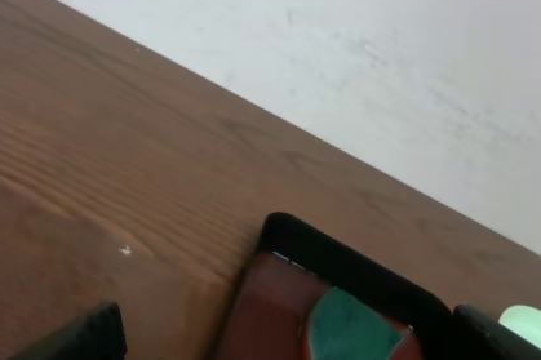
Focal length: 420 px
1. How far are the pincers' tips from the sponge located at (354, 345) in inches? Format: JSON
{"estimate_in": 8.6}
